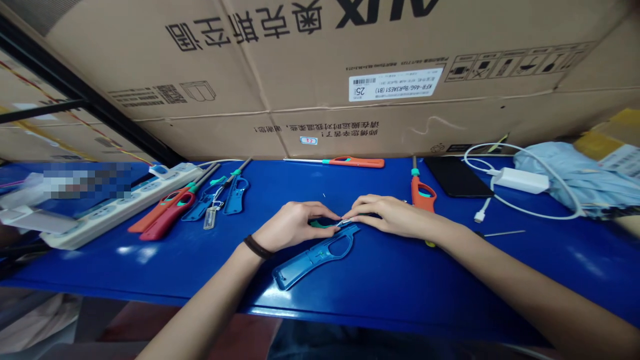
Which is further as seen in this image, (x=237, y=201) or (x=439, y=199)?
(x=237, y=201)

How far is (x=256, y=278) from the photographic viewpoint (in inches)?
8.42

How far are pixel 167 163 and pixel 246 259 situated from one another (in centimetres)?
55.7

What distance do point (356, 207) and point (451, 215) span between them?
16.9cm

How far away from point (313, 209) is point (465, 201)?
0.289 m

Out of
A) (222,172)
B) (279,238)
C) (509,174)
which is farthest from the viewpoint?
(222,172)

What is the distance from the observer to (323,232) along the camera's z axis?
0.792 ft

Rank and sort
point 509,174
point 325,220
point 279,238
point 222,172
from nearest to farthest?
point 279,238 → point 325,220 → point 509,174 → point 222,172

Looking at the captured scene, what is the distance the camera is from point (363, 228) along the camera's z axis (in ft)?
0.888

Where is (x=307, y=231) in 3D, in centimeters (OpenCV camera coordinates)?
(-2.5, 9.7, 23.1)

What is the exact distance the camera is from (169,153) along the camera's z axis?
1.669 ft

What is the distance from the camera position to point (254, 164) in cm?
47.4

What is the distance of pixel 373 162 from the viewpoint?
0.399 metres

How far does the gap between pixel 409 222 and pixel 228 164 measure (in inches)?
20.18

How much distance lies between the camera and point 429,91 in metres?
0.285

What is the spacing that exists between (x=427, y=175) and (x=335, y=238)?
286 mm

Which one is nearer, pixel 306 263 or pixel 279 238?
pixel 279 238

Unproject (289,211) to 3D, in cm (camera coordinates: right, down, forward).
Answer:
(-5.1, 5.9, 23.0)

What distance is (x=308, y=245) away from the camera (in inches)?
9.93

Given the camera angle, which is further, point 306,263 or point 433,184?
point 433,184

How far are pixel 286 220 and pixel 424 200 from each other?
0.817ft

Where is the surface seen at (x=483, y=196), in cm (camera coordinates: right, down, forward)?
(30.4, 4.2, 30.9)

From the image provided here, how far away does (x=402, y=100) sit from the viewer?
303 millimetres
